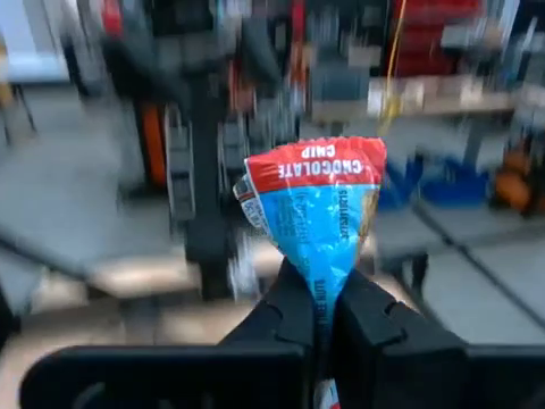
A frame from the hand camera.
Which is at a greater distance from the camera, the spot at 66,110 or the spot at 321,291?

the spot at 66,110

Compute the depth of the spot at 534,96 in camera coordinates. [metres] No need to be exact.

2.6m

Determine the distance from the spot at 134,245 to the spot at 534,96. [metres] No need to be exact.

2.9m

What's the straight distance from the spot at 395,186 over to the spot at 66,110, in metres? No need to be exact.

4.7m

What's the depth to the spot at 462,293, in metres? No need to be exact.

1.9m

